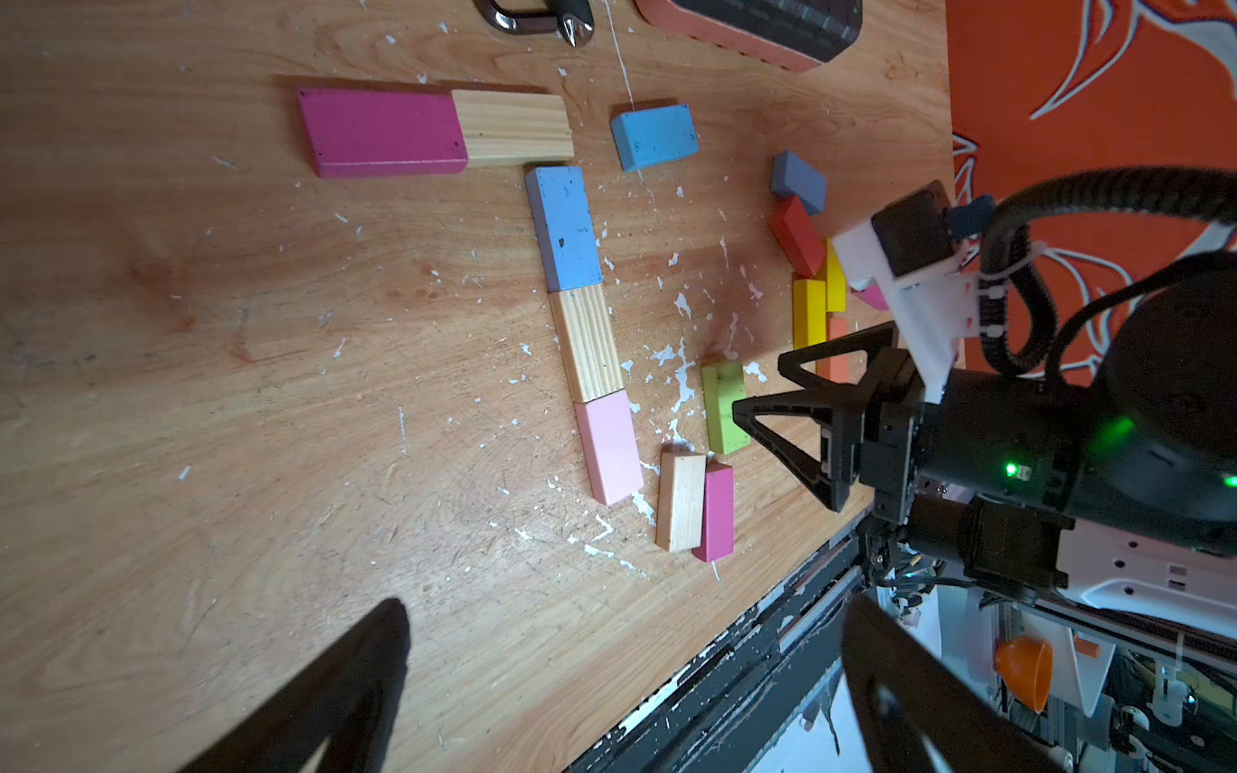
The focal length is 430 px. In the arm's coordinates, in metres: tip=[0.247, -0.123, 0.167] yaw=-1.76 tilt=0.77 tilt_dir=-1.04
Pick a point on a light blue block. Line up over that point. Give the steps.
Light blue block: at (796, 181)
Where the gripper would land: (450, 484)
Gap right in the picture ≈ 0.264 m
Gap up in the picture ≈ 0.199 m
Picture right, in the arm's axes = (cos(yaw), sin(yaw)) = (cos(-1.76), sin(-1.76)) = (-0.188, -0.982)
Picture up, in the arm's axes = (-sin(yaw), cos(yaw)) = (0.982, -0.188)
Move = gap right × picture right + gap up × picture up = 0.264 × (-0.188, -0.982) + 0.199 × (0.982, -0.188) = (0.146, -0.297) m
Target = tip + move = (0.247, -0.123) + (0.146, -0.297) = (0.393, -0.420) m
Distance to move = √(0.146² + (-0.297)²) = 0.331 m
Already lined up (within 0.02 m)? 0.331 ≥ 0.02, so no
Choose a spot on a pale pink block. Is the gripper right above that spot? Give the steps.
Pale pink block: at (607, 433)
Where the gripper would land: (450, 484)
Gap right in the picture ≈ 0.084 m
Gap up in the picture ≈ 0.019 m
Picture right, in the arm's axes = (cos(yaw), sin(yaw)) = (cos(-1.76), sin(-1.76)) = (-0.188, -0.982)
Picture up, in the arm's axes = (-sin(yaw), cos(yaw)) = (0.982, -0.188)
Move = gap right × picture right + gap up × picture up = 0.084 × (-0.188, -0.982) + 0.019 × (0.982, -0.188) = (0.003, -0.086) m
Target = tip + move = (0.247, -0.123) + (0.003, -0.086) = (0.250, -0.209) m
Distance to move = √(0.003² + (-0.086)²) = 0.086 m
Lined up (within 0.02 m)? 0.086 ≥ 0.02, so no
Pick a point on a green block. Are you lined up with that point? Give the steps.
Green block: at (723, 377)
Where the gripper would land: (450, 484)
Gap right in the picture ≈ 0.183 m
Gap up in the picture ≈ 0.050 m
Picture right, in the arm's axes = (cos(yaw), sin(yaw)) = (cos(-1.76), sin(-1.76)) = (-0.188, -0.982)
Picture up, in the arm's axes = (-sin(yaw), cos(yaw)) = (0.982, -0.188)
Move = gap right × picture right + gap up × picture up = 0.183 × (-0.188, -0.982) + 0.050 × (0.982, -0.188) = (0.015, -0.189) m
Target = tip + move = (0.247, -0.123) + (0.015, -0.189) = (0.262, -0.312) m
Distance to move = √(0.015² + (-0.189)²) = 0.190 m
Lined up (within 0.02 m)? 0.190 ≥ 0.02, so no
